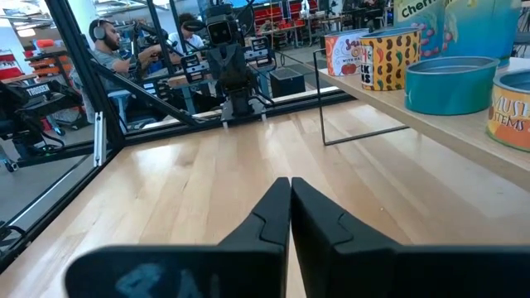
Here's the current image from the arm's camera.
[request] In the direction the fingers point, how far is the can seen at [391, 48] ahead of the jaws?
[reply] The fingertips would come level with the can seen at [391, 48] after a forward move of 19.9 centimeters.
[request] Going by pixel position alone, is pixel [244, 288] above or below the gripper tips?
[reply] Pixel [244, 288] appears below the gripper tips in the frame.
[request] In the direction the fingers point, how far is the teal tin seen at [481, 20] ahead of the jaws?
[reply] The fingertips would come level with the teal tin seen at [481, 20] after a forward move of 21.3 centimeters.
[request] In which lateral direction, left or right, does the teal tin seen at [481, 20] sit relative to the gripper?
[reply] In the photo, the teal tin seen at [481, 20] is found to the right of the gripper.
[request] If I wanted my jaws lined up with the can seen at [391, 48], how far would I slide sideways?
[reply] The lateral move that lines the hand up with the can seen at [391, 48] is 12.1 centimeters right.
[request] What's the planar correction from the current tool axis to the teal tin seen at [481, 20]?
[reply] In the gripper's frame, pointing the fingers straight at the teal tin seen at [481, 20] calls for a shift of 21.8 centimeters right and 8.3 centimeters up.
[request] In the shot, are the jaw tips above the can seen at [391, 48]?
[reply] No.
